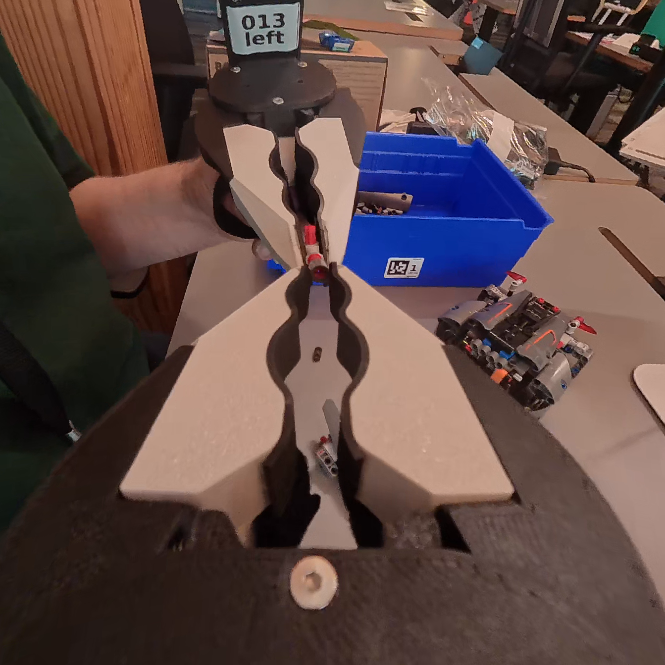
Q1. Is it the point at x=636, y=543 or the point at x=637, y=229 that's farther from the camera?
A1. the point at x=637, y=229

Q2. Where along the depth axis is the point at x=442, y=211, counting from the camera? Measure in inches.
A2. 23.7 inches

Q3. How far back from the lens is the point at x=481, y=127? Measure in inches.
A3. 23.2 inches

Q4. In this picture, how far from the camera is the point at x=59, y=327? Measure in inches.
A4. 9.7 inches

Q5. From the camera, how far is the point at x=631, y=79? Measure in inches.
A5. 83.6 inches

Q6. Depth of the point at x=355, y=6 from the viewer? Measure in inches.
A6. 66.8 inches

